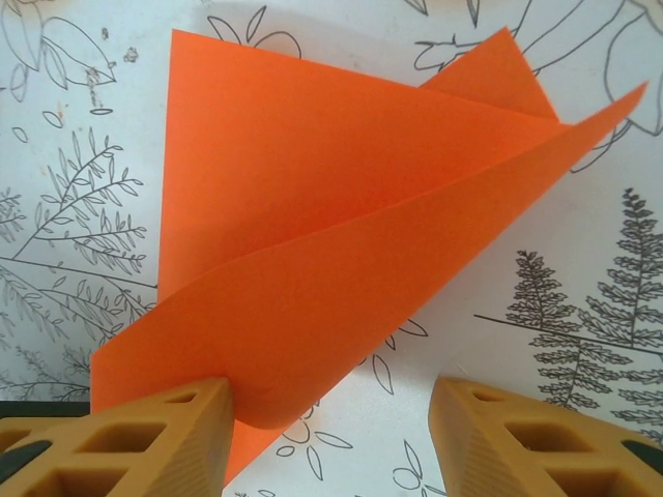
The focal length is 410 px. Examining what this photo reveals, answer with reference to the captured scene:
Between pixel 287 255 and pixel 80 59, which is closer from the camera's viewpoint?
pixel 287 255

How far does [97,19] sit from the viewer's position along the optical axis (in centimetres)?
9.9

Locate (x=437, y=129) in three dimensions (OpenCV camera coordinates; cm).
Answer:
(1.9, -2.1, 7.4)

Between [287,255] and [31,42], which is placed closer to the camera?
[287,255]

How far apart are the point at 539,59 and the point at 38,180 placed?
13.5 cm

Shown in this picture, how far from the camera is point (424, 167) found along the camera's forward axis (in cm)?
7.5

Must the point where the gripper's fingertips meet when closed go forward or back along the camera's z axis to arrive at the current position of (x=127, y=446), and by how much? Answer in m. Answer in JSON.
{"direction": "back", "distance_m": 0.020}

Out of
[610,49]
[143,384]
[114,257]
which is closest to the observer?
[610,49]

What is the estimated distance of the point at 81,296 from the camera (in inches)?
5.11

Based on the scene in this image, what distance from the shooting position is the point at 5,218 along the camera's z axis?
0.437ft

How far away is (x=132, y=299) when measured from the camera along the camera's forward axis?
12.1 centimetres

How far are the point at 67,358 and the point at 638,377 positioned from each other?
0.539ft

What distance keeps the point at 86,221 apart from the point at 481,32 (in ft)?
0.37

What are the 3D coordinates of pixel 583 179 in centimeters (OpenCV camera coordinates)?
(4.4, -1.2, 7.1)

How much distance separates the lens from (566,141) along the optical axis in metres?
0.07

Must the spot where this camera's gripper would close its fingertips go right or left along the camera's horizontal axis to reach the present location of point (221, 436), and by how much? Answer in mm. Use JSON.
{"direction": "left", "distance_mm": 24}

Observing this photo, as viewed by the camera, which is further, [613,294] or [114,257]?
[114,257]

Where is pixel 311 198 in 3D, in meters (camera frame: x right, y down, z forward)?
(-0.004, -0.010, 0.084)

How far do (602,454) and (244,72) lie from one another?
0.09 meters

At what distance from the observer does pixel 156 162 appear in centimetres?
10.4

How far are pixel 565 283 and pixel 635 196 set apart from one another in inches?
0.74

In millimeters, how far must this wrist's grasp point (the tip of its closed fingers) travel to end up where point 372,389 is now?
10

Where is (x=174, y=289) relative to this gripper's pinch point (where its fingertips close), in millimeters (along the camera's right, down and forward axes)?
(-42, -23, 13)

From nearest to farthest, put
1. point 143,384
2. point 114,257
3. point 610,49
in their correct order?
1. point 610,49
2. point 143,384
3. point 114,257

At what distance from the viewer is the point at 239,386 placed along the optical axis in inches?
3.50

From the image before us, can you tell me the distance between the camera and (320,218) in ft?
0.27

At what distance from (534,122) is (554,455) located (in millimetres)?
53
